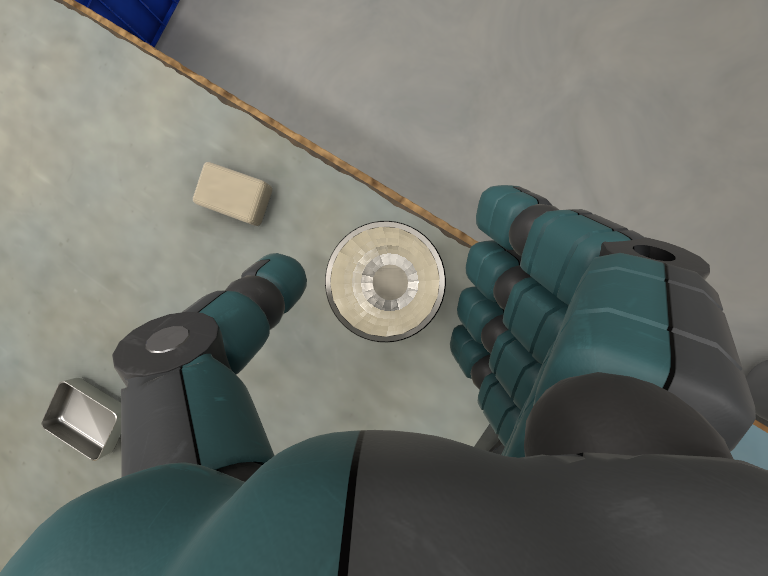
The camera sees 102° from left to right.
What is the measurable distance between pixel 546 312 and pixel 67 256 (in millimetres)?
489

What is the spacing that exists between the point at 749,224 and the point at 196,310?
1.456 m

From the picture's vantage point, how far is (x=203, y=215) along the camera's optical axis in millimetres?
336

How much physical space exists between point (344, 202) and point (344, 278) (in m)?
0.151

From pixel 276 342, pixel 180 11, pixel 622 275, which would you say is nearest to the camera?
pixel 622 275

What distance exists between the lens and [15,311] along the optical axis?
36.5 cm

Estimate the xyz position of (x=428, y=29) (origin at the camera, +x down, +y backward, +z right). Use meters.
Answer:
(-0.875, -1.055, 0.151)

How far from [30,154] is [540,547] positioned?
568mm

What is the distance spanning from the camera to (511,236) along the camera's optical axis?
127 millimetres

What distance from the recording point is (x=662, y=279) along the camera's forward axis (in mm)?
72

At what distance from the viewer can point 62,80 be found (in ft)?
1.167

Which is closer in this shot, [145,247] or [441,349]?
[441,349]

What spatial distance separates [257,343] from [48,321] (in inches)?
15.94

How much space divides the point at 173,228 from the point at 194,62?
121.9cm

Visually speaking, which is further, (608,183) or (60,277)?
(608,183)

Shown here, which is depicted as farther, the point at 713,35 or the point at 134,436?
the point at 713,35

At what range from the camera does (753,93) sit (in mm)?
942

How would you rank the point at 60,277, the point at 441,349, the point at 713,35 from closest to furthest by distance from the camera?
the point at 441,349 → the point at 60,277 → the point at 713,35

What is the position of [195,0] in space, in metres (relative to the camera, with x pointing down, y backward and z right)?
(-1.065, -1.155, -0.699)

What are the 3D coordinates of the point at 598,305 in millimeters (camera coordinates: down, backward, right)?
(4, -64, 44)

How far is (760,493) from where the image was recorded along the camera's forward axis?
3.0 cm

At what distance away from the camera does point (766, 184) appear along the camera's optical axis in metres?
0.940

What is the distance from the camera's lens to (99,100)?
350 mm
